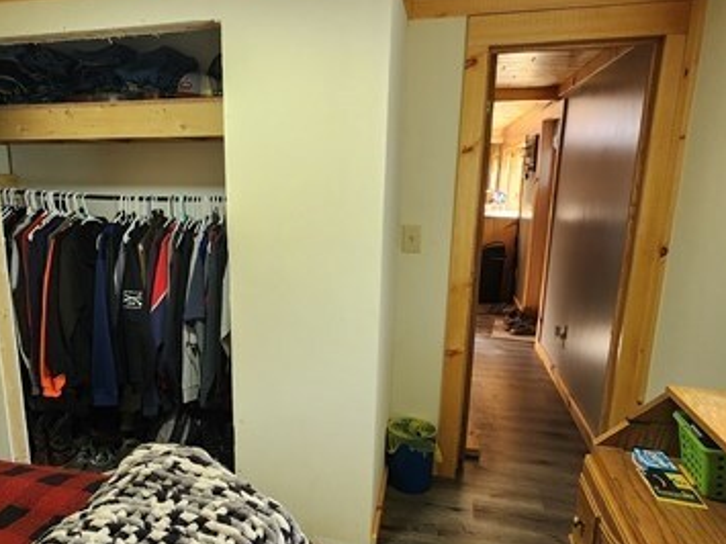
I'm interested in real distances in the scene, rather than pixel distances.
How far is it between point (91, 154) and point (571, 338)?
10.9 ft

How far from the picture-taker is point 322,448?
1.97m

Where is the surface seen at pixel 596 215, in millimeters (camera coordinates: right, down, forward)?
(1348, -329, 3250)

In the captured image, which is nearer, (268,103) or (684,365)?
(268,103)

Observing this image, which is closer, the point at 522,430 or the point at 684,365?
the point at 684,365

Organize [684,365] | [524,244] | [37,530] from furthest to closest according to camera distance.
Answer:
[524,244], [684,365], [37,530]

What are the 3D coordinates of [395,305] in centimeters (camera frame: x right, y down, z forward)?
(14, 17, 253)

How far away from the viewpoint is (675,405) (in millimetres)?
1507

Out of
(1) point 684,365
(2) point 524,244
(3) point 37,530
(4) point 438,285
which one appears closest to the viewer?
(3) point 37,530

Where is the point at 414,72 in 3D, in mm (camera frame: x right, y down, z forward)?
(208, -893, 2345)

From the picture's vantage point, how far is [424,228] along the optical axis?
2472mm

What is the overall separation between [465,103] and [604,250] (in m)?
1.26

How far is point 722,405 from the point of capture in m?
1.34

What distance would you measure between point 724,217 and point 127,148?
2.61 m

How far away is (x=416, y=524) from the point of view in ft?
7.58

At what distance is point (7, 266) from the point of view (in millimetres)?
2103

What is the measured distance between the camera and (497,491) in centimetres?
262

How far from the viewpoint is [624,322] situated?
2465 millimetres

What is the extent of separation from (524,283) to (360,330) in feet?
14.4

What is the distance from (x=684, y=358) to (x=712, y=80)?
1.03 meters

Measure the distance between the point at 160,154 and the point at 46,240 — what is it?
0.75 meters

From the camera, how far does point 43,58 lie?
88.3 inches

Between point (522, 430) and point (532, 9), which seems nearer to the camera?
point (532, 9)
